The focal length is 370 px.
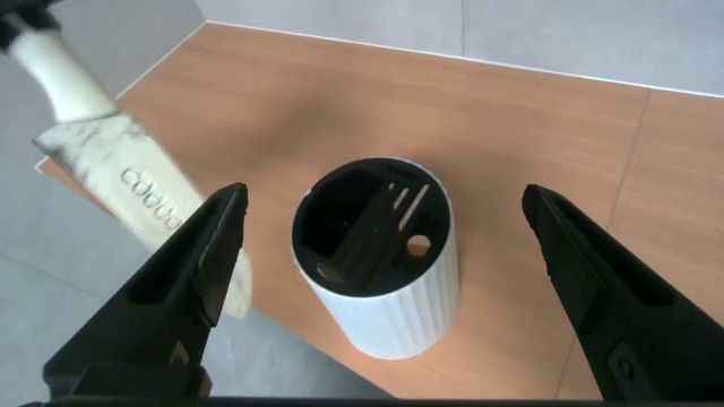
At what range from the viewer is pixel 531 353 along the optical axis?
16.57 inches

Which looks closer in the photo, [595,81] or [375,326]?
[375,326]

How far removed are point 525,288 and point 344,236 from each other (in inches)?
10.60

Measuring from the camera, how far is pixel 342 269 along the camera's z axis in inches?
12.40

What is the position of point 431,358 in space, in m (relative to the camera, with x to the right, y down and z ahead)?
(0.087, 0.189, 0.443)

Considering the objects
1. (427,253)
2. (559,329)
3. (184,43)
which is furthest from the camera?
(184,43)

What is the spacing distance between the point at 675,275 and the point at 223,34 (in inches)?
44.04

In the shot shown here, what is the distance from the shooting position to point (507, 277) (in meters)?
0.481

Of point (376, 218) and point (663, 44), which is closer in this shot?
point (376, 218)

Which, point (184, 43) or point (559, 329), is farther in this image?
point (184, 43)

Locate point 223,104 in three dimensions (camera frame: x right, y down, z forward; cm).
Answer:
(-32.9, -23.8, 89.0)

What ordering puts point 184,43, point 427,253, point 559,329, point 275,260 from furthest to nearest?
point 184,43 → point 275,260 → point 559,329 → point 427,253

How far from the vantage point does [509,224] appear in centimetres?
52.6

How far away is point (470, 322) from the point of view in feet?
1.503

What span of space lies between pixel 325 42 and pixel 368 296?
0.740 meters

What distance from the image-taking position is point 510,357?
0.423 meters

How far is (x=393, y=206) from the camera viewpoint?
13.52 inches

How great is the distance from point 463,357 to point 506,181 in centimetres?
27.9

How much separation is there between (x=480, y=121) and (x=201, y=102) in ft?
2.199

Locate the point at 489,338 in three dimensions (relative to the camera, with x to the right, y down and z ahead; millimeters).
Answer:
(156, 164, 441)

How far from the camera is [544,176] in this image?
561 millimetres

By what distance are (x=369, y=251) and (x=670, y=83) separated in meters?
0.553

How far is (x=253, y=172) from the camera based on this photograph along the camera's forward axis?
0.726 m
